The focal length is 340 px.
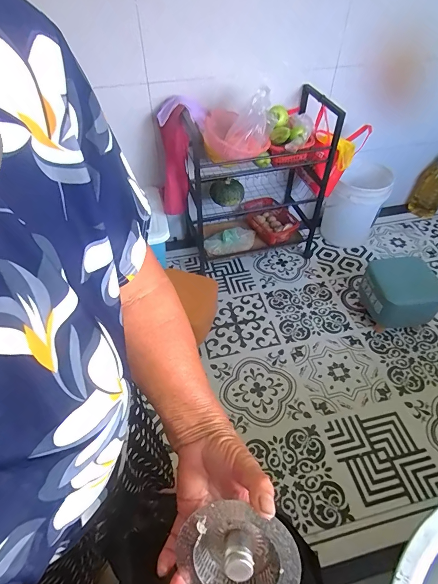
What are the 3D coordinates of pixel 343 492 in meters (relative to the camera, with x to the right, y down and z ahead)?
(0.403, 0.649, 1.115)

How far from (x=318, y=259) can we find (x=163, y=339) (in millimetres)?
1603

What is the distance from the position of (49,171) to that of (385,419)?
1.395 meters

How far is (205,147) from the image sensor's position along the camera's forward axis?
4.599ft

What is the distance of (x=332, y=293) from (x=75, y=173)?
5.342 feet

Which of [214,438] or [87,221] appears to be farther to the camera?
[214,438]

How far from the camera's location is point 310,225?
1805 mm

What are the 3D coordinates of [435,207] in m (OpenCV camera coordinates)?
(1.261, -0.493, 2.002)

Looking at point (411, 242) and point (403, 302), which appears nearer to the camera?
point (403, 302)

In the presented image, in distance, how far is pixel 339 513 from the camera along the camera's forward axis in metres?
1.079

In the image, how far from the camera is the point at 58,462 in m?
0.241

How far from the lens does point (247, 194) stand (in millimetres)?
1709

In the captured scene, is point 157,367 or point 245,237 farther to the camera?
point 245,237

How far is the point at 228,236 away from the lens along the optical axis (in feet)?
5.700

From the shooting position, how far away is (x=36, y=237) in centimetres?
19.7

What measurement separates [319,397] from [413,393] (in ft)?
1.197

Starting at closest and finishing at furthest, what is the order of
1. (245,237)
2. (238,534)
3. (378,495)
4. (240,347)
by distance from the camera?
(238,534), (378,495), (240,347), (245,237)

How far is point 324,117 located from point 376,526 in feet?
4.956

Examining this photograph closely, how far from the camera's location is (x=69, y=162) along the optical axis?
0.679 ft

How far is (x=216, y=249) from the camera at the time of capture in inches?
68.72

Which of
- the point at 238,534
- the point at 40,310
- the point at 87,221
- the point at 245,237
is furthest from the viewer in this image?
the point at 245,237

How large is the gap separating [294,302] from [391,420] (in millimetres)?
632

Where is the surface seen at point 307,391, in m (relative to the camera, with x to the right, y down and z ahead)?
(0.347, 0.389, 1.347)
